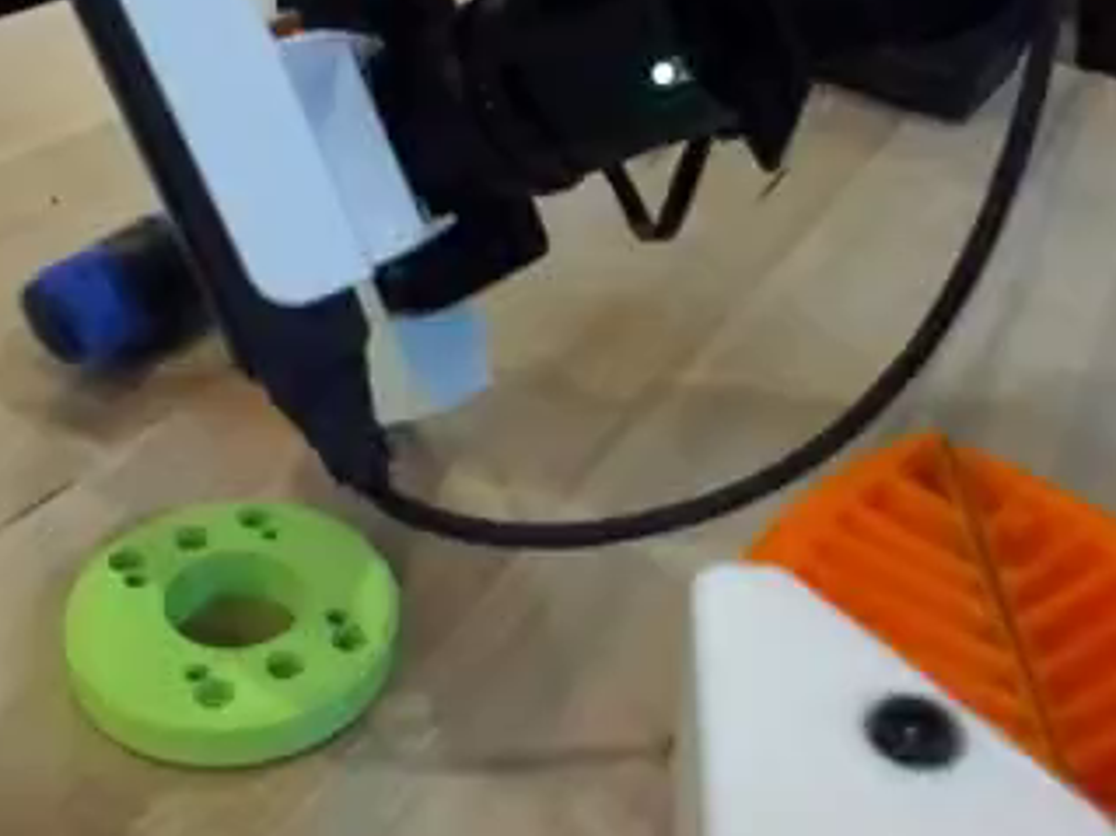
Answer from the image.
1. What's the actual width across the lime-green disc in mm?
85
2. How far into the scene is the lime-green disc, counting from the camera in mm?
372
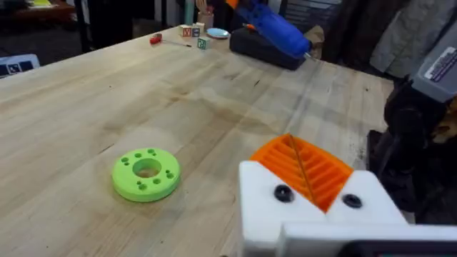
3. How far into the scene is the lime-green disc, counting from the camera in mm?
368
